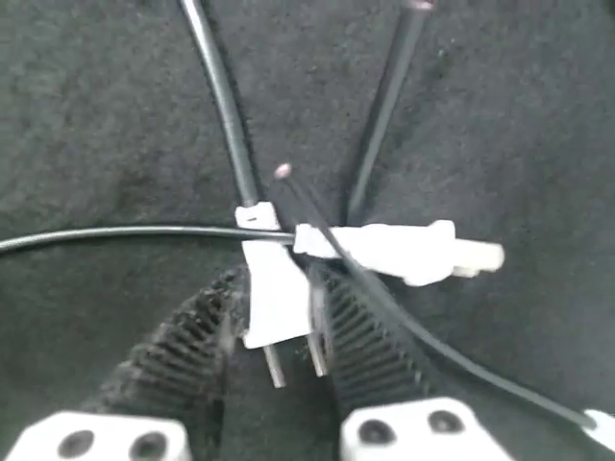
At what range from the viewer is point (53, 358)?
0.120 meters

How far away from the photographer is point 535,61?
0.374 feet

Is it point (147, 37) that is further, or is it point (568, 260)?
point (568, 260)

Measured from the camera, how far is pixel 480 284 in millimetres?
127

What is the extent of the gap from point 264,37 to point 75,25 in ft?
0.145

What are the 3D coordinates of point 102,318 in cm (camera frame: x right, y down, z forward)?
(-5.4, 2.6, 11.9)

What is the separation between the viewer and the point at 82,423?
7.2 cm

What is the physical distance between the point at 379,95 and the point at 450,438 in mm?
79

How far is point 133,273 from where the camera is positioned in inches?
4.59

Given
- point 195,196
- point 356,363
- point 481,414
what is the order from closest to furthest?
point 356,363 < point 195,196 < point 481,414

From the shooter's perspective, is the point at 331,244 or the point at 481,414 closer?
the point at 331,244

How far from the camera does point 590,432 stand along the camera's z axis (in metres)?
0.142

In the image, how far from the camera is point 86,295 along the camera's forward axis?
0.117m

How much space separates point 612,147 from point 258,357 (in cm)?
11.6

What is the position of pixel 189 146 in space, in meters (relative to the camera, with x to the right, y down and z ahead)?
(-0.028, -0.020, 0.111)

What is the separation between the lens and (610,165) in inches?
4.82

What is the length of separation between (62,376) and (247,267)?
60 millimetres

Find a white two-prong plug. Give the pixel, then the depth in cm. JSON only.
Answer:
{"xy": [272, 289], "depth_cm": 11.9}
